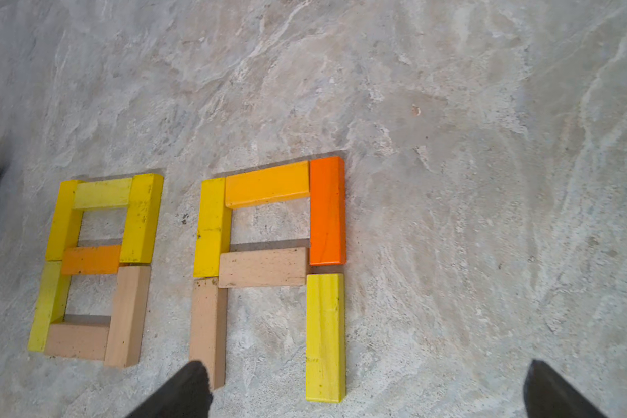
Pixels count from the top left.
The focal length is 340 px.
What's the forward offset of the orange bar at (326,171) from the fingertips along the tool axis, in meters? 0.219 meters forward.
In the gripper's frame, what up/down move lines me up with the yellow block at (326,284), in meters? You'd move 0.111 meters down.
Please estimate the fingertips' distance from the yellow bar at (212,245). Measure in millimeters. It measures 277 millimeters.
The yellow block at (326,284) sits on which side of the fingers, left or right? Left!
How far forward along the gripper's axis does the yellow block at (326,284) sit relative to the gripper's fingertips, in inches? About 6.1 inches along the axis.
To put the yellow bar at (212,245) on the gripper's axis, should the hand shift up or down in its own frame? Go down.
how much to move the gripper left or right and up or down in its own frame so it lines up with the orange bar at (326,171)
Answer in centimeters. Go 3.4 centimeters left and 4.3 centimeters down.
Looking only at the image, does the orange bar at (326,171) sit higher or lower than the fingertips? In the image, the orange bar at (326,171) appears higher than the fingertips.
